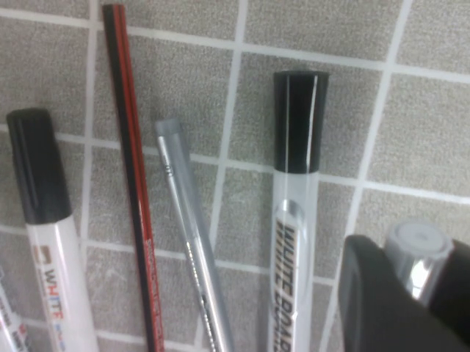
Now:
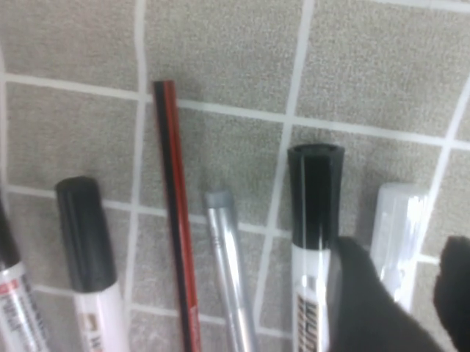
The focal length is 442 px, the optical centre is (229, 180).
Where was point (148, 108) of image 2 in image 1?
[100, 36]
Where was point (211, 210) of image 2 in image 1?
[162, 138]
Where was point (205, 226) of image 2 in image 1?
[159, 157]
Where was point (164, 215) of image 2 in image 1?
[118, 147]
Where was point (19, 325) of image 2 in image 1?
out of view
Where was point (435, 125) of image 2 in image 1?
[376, 50]
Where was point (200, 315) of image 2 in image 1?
[156, 250]
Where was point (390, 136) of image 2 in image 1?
[334, 61]
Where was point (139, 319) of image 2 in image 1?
[96, 256]
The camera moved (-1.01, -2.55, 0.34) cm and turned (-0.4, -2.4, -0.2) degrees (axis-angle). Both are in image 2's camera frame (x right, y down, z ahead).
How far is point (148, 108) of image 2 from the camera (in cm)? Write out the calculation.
Match in image 1: (100, 36)
Lens distortion: small
Without the rotation = (100, 36) rotated by (0.4, 2.4, 0.2) degrees = (120, 34)
Shift in y = 34 − 108 = -74 px
Pixels from centre = 34 − 180 = -146 px
Depth = (focal length × move down − pixels from centre × move ahead) / shift = (442 × (-2.55) − (-146) × 0.34) / (-74) = (-1127.1 − (-49.64)) / (-74) = -1077.46 / (-74) = 14.6 cm
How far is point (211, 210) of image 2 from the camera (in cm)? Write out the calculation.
Match in image 1: (162, 138)
Lens distortion: small
Without the rotation = (162, 138) rotated by (0.4, 2.4, 0.2) degrees = (181, 135)
Shift in y = 135 − 210 = -75 px
Pixels from centre = 135 − 180 = -45 px
Depth = (focal length × move down − pixels from centre × move ahead) / shift = (442 × (-2.55) − (-45) × 0.34) / (-75) = (-1127.1 − (-15.3)) / (-75) = -1111.8 / (-75) = 14.8 cm
